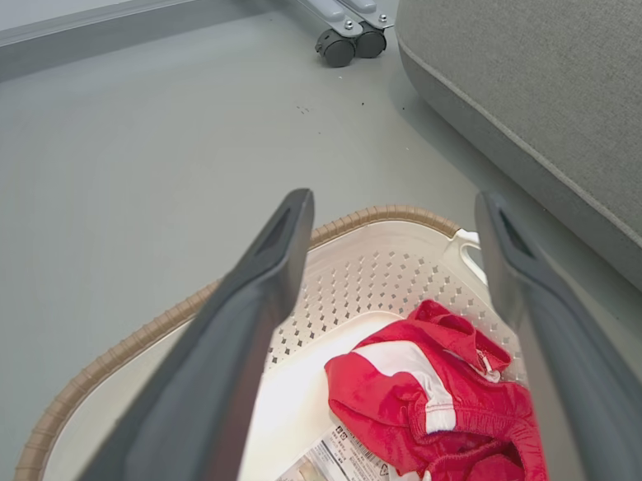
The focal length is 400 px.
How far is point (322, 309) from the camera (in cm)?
34.7
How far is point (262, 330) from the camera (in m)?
0.07
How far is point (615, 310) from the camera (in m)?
0.45
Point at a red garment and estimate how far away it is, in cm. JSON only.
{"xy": [442, 420], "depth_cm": 30.0}
